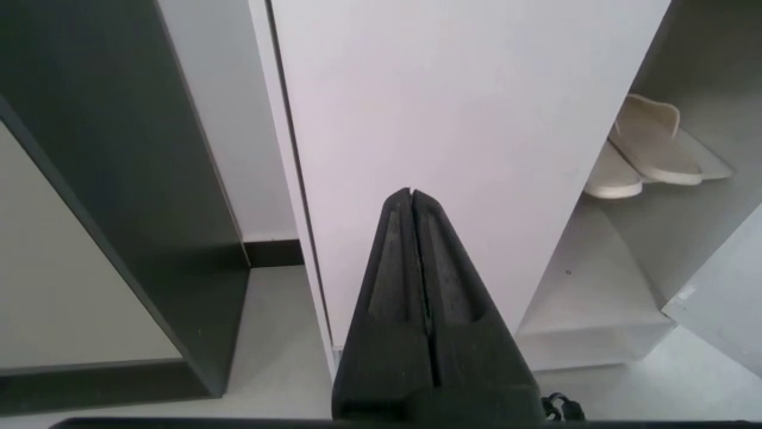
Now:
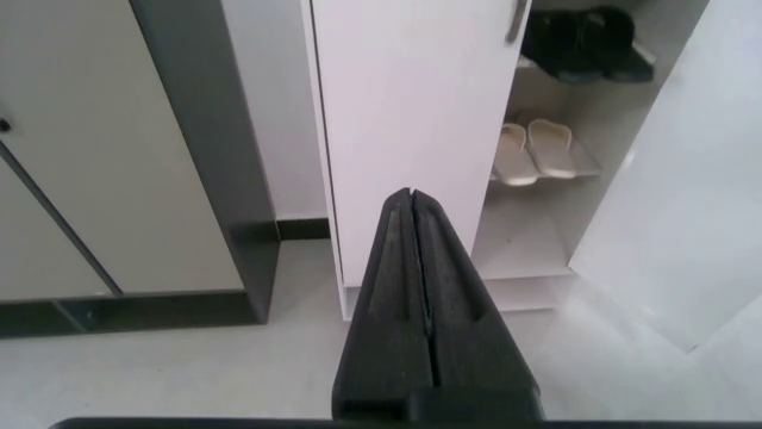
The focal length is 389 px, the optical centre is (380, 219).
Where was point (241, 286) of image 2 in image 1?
[172, 352]
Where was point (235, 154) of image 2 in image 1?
[159, 154]
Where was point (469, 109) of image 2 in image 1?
[567, 61]
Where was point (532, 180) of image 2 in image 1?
[637, 188]
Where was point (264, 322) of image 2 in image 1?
[221, 394]
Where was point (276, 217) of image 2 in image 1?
[243, 238]
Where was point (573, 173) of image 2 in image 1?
[697, 176]
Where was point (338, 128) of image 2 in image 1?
[312, 102]
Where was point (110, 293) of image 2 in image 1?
out of view
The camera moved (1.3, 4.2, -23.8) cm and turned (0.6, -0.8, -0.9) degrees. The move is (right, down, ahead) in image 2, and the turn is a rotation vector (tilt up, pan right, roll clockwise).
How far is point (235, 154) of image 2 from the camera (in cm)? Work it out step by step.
Match in image 1: (159, 154)
Lens distortion: small
With the camera's turn undone = (159, 154) rotated by (-0.6, 0.8, 0.9) degrees = (168, 155)
Parallax in x = 168 − 235 = -67 px
Pixels from centre = 168 − 380 = -212 px
Depth = (focal length × move right − pixels from centre × move ahead) / parallax = (389 × 1.3 − (-212) × (-23.8)) / (-67) = (505.7 − 5045.6) / (-67) = -4539.9 / (-67) = 67.8 cm
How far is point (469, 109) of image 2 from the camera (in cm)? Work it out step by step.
Match in image 1: (567, 61)
Lens distortion: small
With the camera's turn undone = (567, 61) rotated by (-0.6, 0.8, 0.9) degrees = (575, 68)
Parallax in x = 575 − 469 = 106 px
Pixels from centre = 575 − 380 = 195 px
Depth = (focal length × move right − pixels from centre × move ahead) / parallax = (389 × 1.3 − 195 × (-23.8)) / 106 = (505.7 − (-4641)) / 106 = 5146.7 / 106 = 48.6 cm
